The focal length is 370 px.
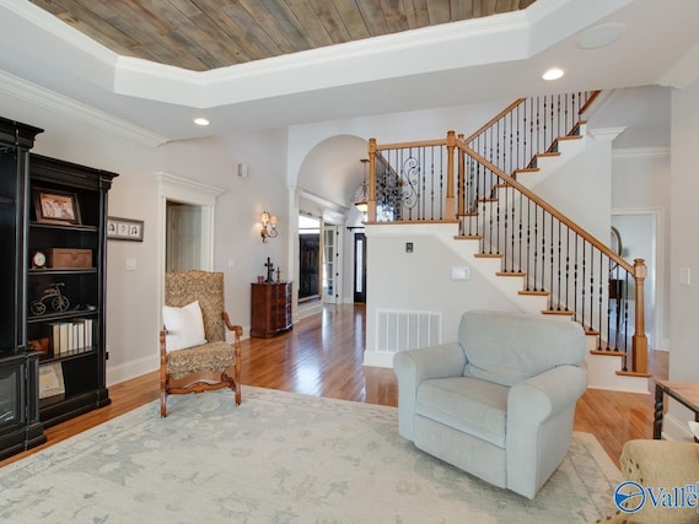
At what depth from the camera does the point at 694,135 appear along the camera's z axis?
2579 mm

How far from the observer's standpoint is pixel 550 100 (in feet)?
19.2

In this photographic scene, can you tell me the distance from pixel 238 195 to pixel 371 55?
3.38 m

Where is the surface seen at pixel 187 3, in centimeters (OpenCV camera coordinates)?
(-106, -169, 241)

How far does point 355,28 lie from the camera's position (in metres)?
2.71

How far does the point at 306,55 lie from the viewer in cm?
297

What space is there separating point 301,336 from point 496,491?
4237 millimetres

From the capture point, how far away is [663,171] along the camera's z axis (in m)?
5.54

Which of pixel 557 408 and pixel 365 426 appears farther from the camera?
pixel 365 426

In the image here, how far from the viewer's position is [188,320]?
130 inches

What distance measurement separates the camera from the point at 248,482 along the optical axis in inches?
82.4

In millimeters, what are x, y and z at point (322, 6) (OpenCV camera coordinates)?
(-179, -1677, 2451)

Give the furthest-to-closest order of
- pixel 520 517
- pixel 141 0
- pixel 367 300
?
pixel 367 300 → pixel 141 0 → pixel 520 517

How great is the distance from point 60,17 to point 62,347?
245 cm

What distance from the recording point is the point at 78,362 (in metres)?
3.17

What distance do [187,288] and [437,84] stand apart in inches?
112

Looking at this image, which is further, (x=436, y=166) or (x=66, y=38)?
(x=436, y=166)

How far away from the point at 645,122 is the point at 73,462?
6750 mm

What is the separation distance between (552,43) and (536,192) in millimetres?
3265

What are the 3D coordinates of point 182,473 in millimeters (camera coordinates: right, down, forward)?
(-981, 1239, 2171)

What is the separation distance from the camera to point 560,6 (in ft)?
7.61

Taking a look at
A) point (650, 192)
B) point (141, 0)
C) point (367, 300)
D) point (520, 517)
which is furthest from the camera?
point (650, 192)

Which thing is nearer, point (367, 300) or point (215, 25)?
point (215, 25)
